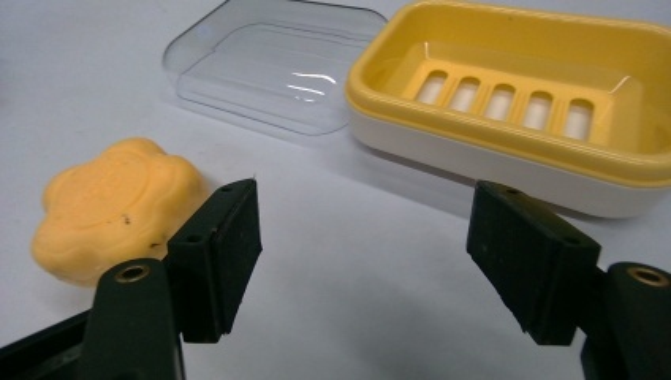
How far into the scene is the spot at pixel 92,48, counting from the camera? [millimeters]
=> 276 millimeters or so.
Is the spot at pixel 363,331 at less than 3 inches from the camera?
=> Nope
